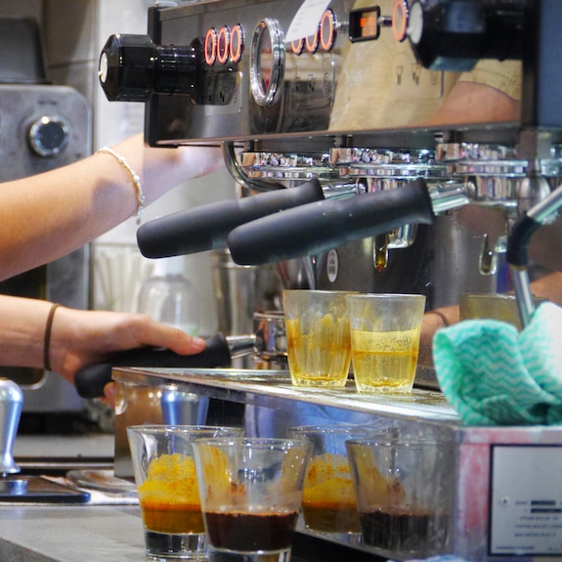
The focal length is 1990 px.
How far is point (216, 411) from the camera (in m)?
1.44
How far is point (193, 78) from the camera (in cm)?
149.4
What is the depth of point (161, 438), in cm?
134.5
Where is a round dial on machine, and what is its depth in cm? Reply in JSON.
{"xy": [267, 63], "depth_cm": 139.4}
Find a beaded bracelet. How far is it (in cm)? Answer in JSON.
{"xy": [132, 175], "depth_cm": 161.1}
